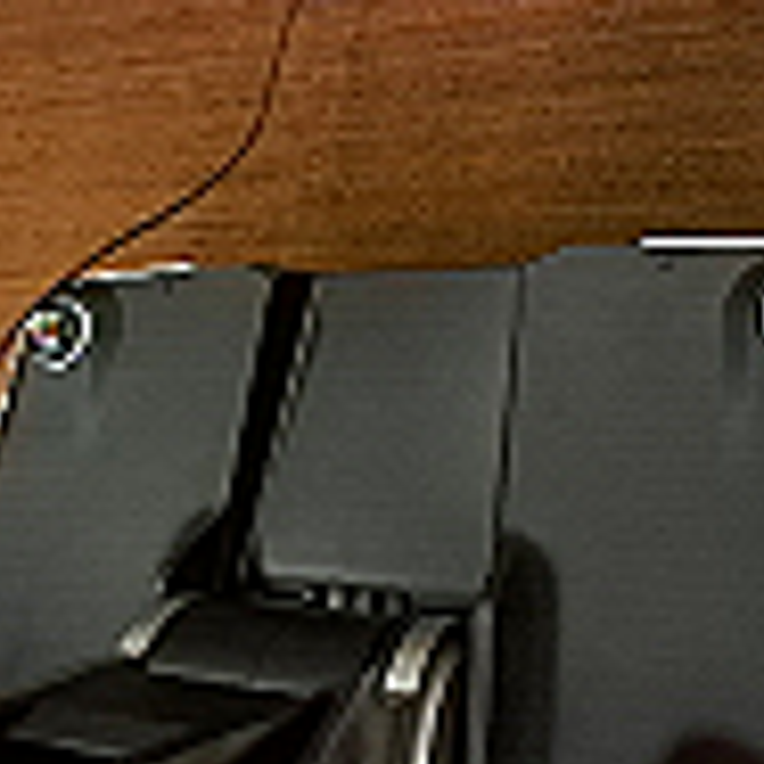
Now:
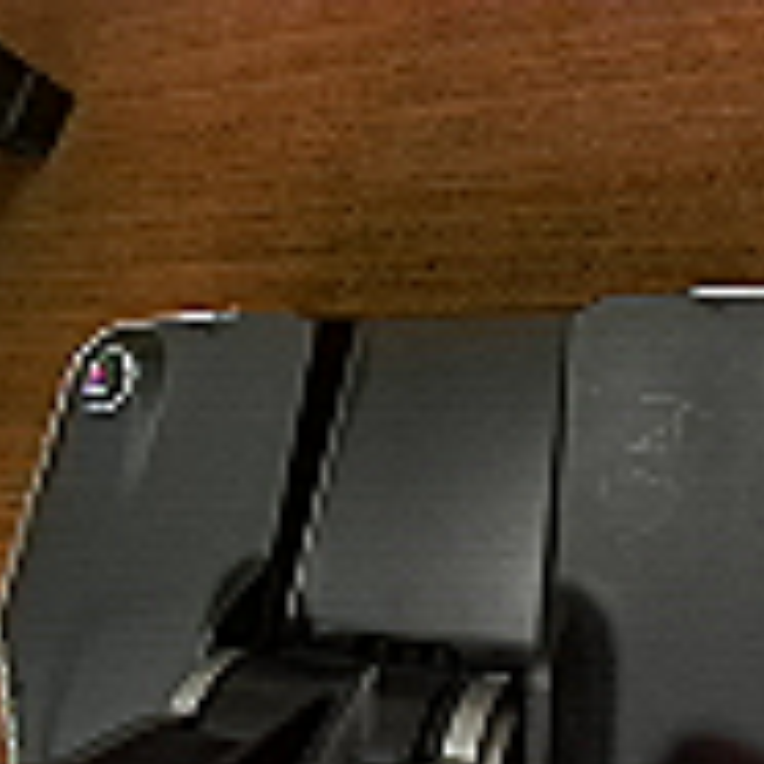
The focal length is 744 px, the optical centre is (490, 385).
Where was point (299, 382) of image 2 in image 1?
[258, 332]
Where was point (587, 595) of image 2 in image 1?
[531, 540]
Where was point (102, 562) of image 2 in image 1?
[58, 513]
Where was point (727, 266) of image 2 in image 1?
[688, 227]
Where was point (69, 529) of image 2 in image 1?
[25, 481]
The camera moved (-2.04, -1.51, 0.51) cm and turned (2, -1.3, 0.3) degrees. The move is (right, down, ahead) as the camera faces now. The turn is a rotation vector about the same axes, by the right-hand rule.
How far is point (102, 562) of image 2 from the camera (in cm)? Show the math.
In image 1: (58, 513)
Lens distortion: small
With the camera's turn undone = (58, 513) rotated by (-2, 1.3, -0.3) degrees = (78, 540)
Shift in x = 78 − 102 = -24 px
Pixels from centre = 78 − 490 = -412 px
Depth = (focal length × move right − pixels from centre × move ahead) ÷ shift = (744 × (-2.04) − (-412) × 0.51) ÷ (-24) = (-1517.76 − (-210.12)) ÷ (-24) = -1307.64 ÷ (-24) = 54.5 cm
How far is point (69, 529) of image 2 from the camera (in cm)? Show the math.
In image 1: (25, 481)
Lens distortion: small
With the camera's turn undone = (25, 481) rotated by (-2, 1.3, -0.3) degrees = (46, 508)
Shift in x = 46 − 69 = -23 px
Pixels from centre = 46 − 490 = -444 px
Depth = (focal length × move right − pixels from centre × move ahead) ÷ shift = (744 × (-2.04) − (-444) × 0.51) ÷ (-23) = (-1517.76 − (-226.44)) ÷ (-23) = -1291.32 ÷ (-23) = 56.1 cm
